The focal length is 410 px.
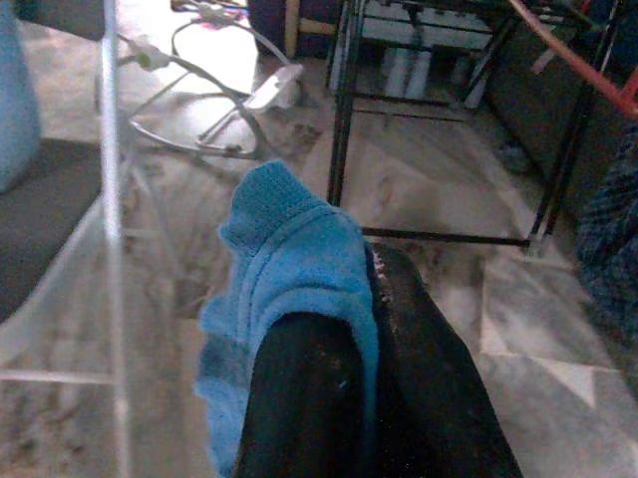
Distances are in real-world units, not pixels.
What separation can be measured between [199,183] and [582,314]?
41.07 inches

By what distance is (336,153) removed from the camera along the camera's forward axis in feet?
2.992

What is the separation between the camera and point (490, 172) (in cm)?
135.2

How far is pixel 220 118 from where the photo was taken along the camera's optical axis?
1.357m

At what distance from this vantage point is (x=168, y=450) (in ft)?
2.203

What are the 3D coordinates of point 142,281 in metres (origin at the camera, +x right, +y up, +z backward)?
(-0.395, -0.095, -0.887)

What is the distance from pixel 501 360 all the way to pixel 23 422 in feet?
2.963

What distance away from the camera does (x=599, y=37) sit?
0.881 meters

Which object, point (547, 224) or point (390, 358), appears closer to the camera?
point (390, 358)

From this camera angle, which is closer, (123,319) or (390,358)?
(390,358)

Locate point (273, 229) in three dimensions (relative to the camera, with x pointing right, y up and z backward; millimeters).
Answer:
(-10, 2, -85)

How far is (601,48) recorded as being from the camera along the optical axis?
0.877 meters

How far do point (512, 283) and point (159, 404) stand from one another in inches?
33.49

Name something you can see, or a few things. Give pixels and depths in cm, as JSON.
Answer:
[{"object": "blue cloth", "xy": [290, 270], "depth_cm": 7.5}]

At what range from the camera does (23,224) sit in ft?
1.491

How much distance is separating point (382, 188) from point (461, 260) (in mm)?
319

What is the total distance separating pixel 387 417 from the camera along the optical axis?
0.193ft

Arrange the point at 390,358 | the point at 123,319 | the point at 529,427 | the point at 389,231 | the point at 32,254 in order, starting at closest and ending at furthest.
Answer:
1. the point at 390,358
2. the point at 32,254
3. the point at 123,319
4. the point at 529,427
5. the point at 389,231
